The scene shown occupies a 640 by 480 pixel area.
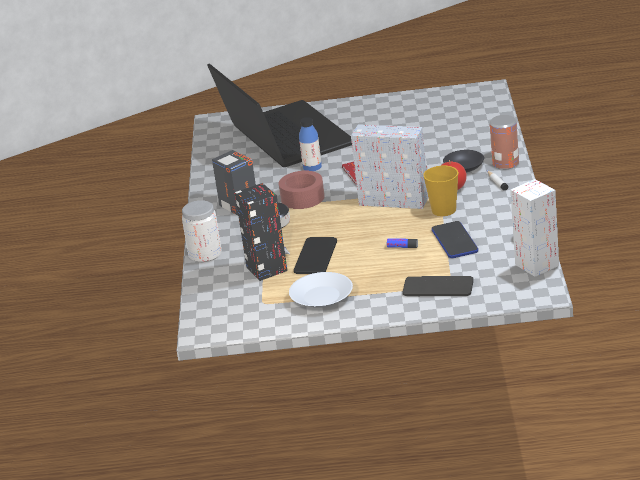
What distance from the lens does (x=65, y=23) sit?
6.437m

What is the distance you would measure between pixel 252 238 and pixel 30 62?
9.088 feet

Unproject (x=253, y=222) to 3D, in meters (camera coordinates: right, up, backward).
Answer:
(-0.148, 0.039, -3.873)

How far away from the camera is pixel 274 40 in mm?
6932

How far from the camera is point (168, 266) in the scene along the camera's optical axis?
18.679ft

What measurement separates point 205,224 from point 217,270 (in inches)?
4.35

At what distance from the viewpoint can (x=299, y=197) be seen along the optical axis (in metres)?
4.203

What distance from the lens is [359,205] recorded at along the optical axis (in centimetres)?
420.0

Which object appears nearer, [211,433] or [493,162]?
[493,162]

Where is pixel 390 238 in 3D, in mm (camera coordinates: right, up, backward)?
(163, 3, -4007)

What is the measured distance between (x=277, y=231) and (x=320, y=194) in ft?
1.121

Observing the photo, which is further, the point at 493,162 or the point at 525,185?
the point at 493,162

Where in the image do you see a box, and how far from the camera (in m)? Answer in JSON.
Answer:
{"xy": [389, 166], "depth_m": 4.117}

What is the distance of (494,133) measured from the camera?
166.63 inches

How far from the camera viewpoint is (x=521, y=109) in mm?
6396

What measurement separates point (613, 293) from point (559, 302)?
61.64 inches

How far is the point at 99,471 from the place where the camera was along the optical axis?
4.768 meters

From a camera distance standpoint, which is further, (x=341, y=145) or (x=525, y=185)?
(x=341, y=145)
